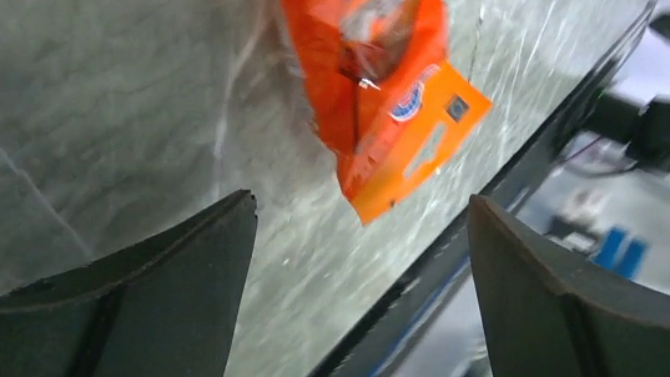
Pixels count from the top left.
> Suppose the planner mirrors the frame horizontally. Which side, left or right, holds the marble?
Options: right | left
right
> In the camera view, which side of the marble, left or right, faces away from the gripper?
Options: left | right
left
